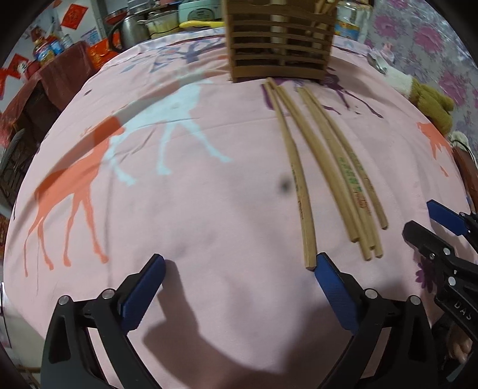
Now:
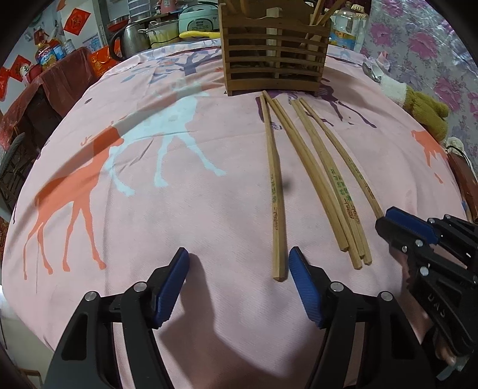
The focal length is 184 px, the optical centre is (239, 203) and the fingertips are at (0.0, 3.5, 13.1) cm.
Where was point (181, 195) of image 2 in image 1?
[185, 183]
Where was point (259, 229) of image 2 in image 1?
[266, 216]
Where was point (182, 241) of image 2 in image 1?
[186, 231]
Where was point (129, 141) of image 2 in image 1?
[131, 129]
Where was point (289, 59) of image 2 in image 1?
[295, 47]
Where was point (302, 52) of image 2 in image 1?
[308, 40]
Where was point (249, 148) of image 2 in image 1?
[254, 135]
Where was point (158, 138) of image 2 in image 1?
[160, 126]
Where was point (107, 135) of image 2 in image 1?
[107, 125]
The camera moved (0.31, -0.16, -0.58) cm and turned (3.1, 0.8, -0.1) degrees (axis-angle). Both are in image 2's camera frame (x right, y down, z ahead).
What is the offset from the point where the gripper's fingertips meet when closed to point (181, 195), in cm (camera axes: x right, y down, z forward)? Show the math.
Same point in image 1: (185, 183)
Lens distortion: small
With the camera's turn undone = (185, 183) rotated by (-3.1, -0.8, 0.1) degrees = (182, 193)
Parallax in y = 193 - 195 = -2 px, too small to triangulate
Depth ≈ 14.6 cm
Right of the camera ≈ -4.8 cm
Down from the camera ≈ -0.7 cm
Offset = (right, down, depth) - fingertips = (-4.8, -0.7, 14.6) - (0.0, 3.5, 13.1) = (-4.8, -4.2, 1.5) cm
If I closed now, would that point be between the fingertips? no
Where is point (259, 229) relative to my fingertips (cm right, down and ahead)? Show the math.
Same point in image 1: (266, 216)
Lens distortion: small
With the camera's turn undone = (266, 216) rotated by (-3.1, -0.8, 0.1) degrees = (263, 226)
Parallax in x = 263 - 259 = 4 px, too small to triangulate
Depth ≈ 13.1 cm
Right of the camera = (x - centre x) · depth / focal length = (259 - 239) · 13.1 / 184 = 1.4 cm
Down from the camera = (y - centre y) · depth / focal length = (229 - 203) · 13.1 / 184 = 1.9 cm
Offset = (right, down, depth) - fingertips = (1.4, 1.9, 13.1) - (0.0, 3.5, 13.1) = (1.4, -1.6, 0.0) cm
If I closed now, would that point be between the fingertips? maybe
